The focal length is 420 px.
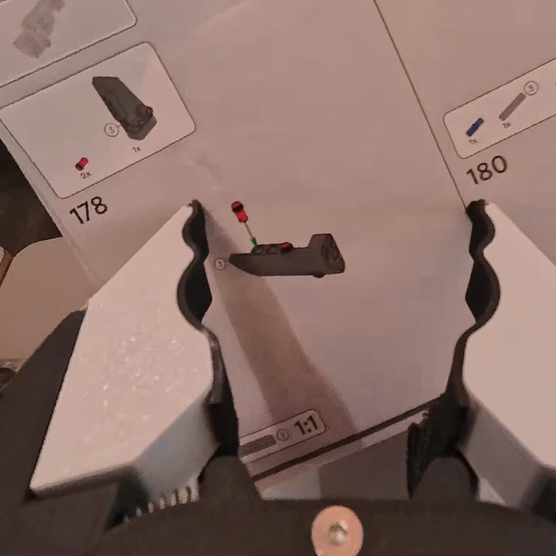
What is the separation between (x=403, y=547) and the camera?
4.9cm

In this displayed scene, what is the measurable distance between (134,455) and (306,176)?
3.71 inches

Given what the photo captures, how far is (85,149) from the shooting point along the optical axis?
0.14 metres

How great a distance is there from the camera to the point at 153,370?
8.0cm

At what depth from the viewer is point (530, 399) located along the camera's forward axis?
2.57 inches

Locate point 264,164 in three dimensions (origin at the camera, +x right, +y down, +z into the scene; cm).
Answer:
(-0.3, -3.8, 13.5)

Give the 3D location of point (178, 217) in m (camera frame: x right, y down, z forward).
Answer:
(-0.027, -0.018, 0.122)

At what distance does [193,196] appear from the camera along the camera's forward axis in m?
0.14

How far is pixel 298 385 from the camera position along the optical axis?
0.15 meters

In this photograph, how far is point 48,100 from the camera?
13.5 cm

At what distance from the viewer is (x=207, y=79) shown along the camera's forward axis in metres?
0.13

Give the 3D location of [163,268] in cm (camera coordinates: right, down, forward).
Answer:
(-2.6, -0.3, 10.4)

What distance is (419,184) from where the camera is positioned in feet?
0.43
